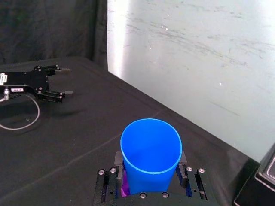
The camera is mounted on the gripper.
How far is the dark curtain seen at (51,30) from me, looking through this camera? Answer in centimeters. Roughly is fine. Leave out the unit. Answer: 73
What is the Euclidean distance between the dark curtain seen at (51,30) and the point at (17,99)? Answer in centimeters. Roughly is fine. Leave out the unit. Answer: 40
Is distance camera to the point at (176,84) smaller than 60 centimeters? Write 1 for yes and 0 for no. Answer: 0
